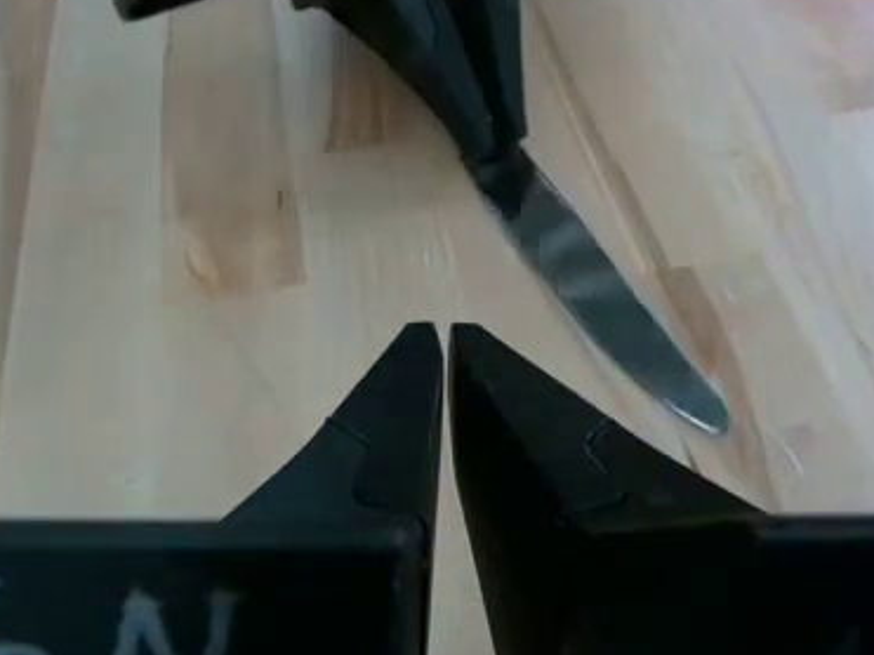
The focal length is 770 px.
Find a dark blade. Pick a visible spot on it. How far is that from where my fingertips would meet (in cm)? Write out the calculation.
Where the fingertips would meet: pixel (457, 366), depth ≈ 10.9 cm
Dark blade: pixel (564, 253), depth ≈ 22.6 cm
Ahead = object depth - fingertip depth = 22.6 - 10.9 = 11.7 cm
Right of the fingertips ≈ 4.3 cm
Down from the fingertips ≈ -1.3 cm
Distance = √(ahead² + right² + down²) = √(11.7² + 4.3² + (-1.3)²) = 12.5 cm
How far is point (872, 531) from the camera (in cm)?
3.7
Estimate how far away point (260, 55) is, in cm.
28.5
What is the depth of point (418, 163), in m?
0.25
